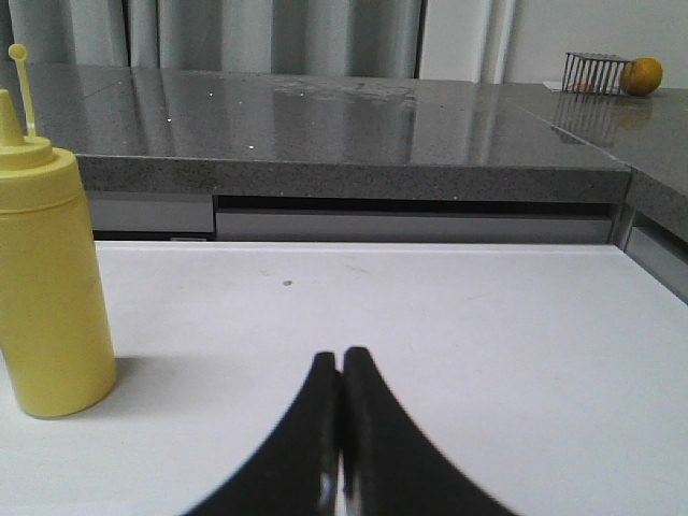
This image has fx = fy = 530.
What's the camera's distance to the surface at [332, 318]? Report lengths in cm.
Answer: approximately 46.0 centimeters
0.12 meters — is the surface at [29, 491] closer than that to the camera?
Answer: nope
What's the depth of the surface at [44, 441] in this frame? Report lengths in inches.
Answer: approximately 12.8 inches
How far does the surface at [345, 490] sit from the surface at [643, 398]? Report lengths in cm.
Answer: approximately 36.4 centimeters
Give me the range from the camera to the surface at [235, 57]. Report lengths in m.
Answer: approximately 1.117 meters
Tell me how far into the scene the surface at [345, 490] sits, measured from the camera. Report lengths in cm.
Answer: approximately 9.6 centimeters
